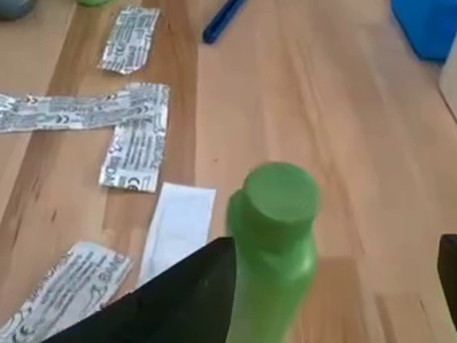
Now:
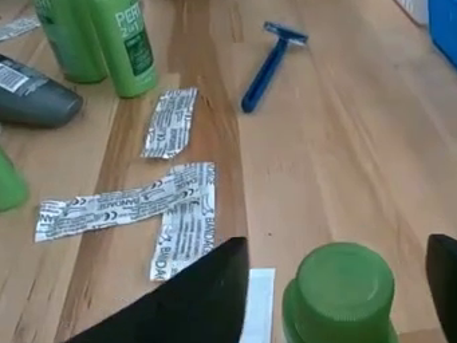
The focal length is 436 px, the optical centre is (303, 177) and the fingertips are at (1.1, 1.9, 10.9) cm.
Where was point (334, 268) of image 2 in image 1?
[275, 181]
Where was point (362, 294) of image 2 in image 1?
[295, 202]
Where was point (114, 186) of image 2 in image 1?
[67, 92]
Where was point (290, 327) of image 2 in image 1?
[232, 224]
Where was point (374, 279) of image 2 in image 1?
[306, 194]
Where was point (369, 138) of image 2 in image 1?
[317, 88]
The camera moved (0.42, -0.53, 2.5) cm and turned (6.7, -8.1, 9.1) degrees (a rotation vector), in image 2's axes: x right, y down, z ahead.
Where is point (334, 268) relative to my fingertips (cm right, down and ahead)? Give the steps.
Same point in image 1: (275, 181)
Lens distortion: small
With the camera's turn undone = (275, 181) rotated by (-6.7, 8.1, -9.1) degrees = (342, 232)
Parallax in y = 232 - 268 = -36 px
Pixels from centre = 232 - 177 = 55 px
Depth = (focal length * move down - pixels from centre * move ahead) / parallax = (436 * (-0.53) - 55 * 2.5) / (-36) = (-231.08 - 137.5) / (-36) = -368.58 / (-36) = 10.2 cm
Right of the camera = (x - centre x) * depth / focal length = (334 - 303) * 10.2 / 436 = 0.7 cm
Down from the camera = (y - centre y) * depth / focal length = (268 - 177) * 10.2 / 436 = 2.1 cm
Offset = (right, down, depth) - fingertips = (0.7, 2.1, 10.2) - (1.1, 1.9, 10.9) = (-0.4, 0.2, -0.7) cm
Between the fingers? yes
